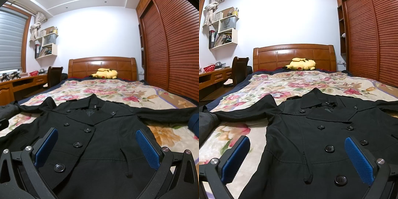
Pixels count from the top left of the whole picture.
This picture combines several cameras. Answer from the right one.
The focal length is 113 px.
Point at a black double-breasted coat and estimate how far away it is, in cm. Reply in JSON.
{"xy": [323, 144], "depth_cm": 26.7}
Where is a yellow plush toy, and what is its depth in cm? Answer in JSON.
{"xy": [301, 64], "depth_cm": 162.3}
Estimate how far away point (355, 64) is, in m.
1.397
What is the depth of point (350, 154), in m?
0.096
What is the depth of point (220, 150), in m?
0.245
